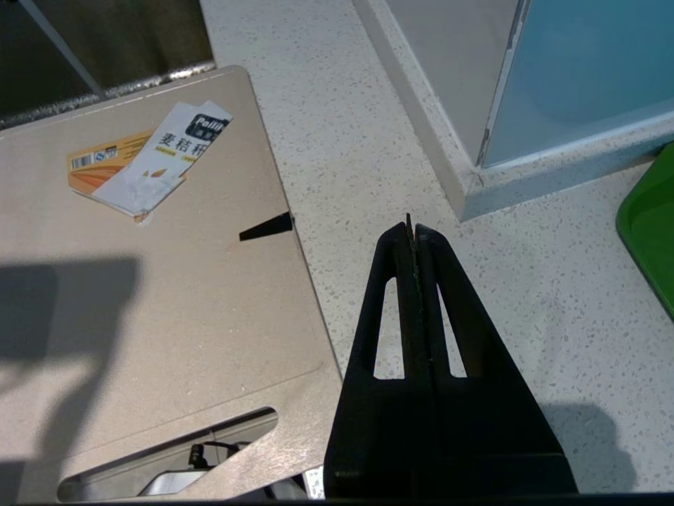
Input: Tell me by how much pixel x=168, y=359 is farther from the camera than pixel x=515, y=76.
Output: 95 mm
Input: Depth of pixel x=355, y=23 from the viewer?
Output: 484 mm
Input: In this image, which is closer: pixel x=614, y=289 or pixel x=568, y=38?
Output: pixel x=568, y=38
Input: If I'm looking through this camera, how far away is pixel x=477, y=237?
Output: 366 mm
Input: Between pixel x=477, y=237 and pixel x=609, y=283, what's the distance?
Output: 107 mm
